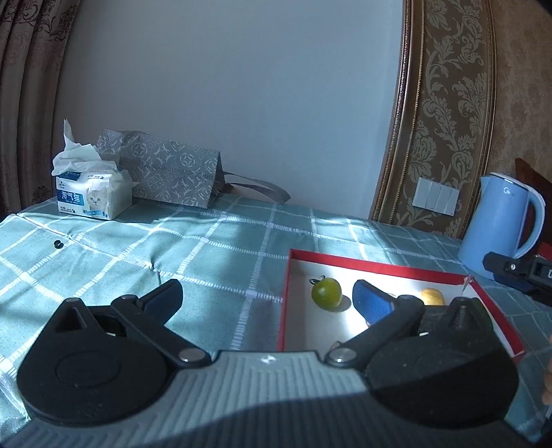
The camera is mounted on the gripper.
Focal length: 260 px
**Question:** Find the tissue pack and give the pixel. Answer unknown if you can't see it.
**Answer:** (89, 193)

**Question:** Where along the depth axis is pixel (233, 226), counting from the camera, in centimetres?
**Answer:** 44.9 cm

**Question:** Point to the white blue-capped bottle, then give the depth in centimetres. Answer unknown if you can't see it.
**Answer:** unknown

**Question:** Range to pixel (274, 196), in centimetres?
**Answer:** 61.7 cm

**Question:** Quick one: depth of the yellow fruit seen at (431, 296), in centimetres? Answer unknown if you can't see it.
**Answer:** 27.6 cm

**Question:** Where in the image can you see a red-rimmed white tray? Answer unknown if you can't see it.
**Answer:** (372, 266)

